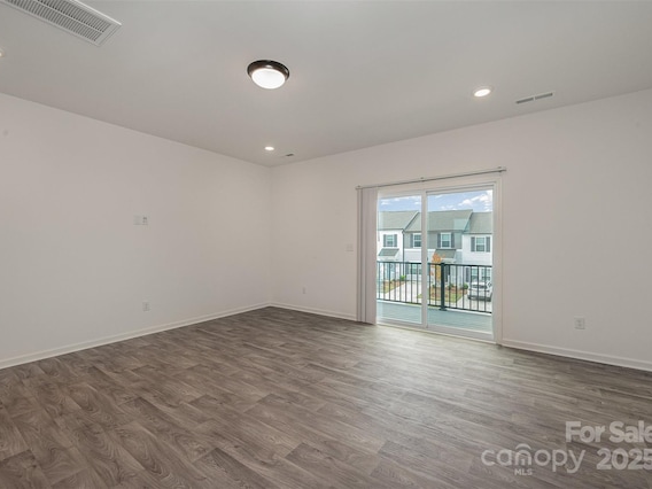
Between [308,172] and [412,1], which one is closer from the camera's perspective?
[412,1]

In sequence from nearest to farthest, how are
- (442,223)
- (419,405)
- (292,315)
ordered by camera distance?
1. (419,405)
2. (442,223)
3. (292,315)

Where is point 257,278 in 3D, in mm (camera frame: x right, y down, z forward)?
(-1405, 691, 5834)

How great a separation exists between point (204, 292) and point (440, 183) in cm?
413

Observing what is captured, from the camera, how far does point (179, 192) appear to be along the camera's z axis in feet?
14.8

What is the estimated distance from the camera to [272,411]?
2.24 meters

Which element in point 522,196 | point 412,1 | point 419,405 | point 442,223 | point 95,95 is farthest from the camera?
point 442,223

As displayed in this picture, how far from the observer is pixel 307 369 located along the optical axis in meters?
3.01

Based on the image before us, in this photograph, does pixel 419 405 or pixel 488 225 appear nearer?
pixel 419 405

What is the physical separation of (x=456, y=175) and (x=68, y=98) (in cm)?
475

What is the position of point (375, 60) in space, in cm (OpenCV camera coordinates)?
(42, -158, 249)

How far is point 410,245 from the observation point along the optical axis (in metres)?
4.60

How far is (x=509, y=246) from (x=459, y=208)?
82 cm

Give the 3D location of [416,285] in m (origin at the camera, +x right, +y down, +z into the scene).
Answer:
(1.51, 0.69, 4.93)

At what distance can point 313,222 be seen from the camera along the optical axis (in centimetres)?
549

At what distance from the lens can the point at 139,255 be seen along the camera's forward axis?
13.3ft

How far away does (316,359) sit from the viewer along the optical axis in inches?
128

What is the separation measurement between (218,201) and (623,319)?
18.5ft

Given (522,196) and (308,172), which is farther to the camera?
(308,172)

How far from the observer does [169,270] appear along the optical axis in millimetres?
4384

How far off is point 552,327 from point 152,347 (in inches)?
192

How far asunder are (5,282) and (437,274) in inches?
211

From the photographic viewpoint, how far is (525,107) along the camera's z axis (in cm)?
342
